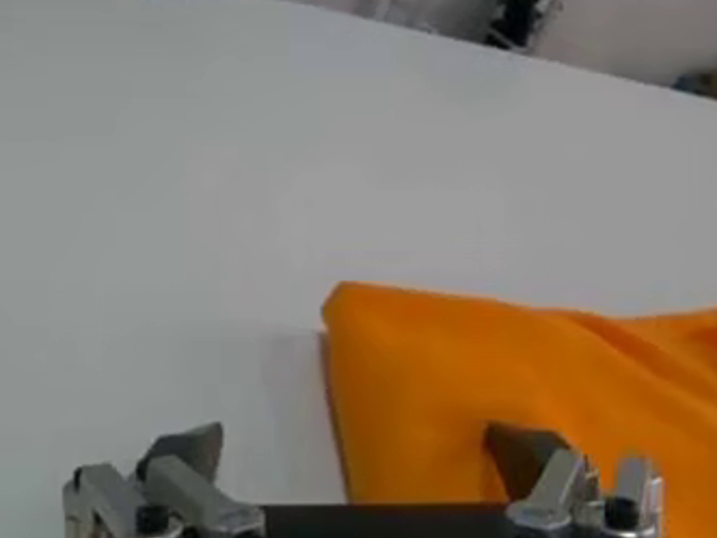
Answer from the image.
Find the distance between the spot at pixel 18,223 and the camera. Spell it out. Twenty-eight centimetres.
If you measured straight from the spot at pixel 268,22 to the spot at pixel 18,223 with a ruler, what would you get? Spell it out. Thirty-two centimetres.
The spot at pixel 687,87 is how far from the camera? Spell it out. Two hundred twenty-seven centimetres.
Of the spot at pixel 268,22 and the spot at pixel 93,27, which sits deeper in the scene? The spot at pixel 268,22.
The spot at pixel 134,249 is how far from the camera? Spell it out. Twenty-nine centimetres.
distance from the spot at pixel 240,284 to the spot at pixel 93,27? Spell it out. Twenty-four centimetres.
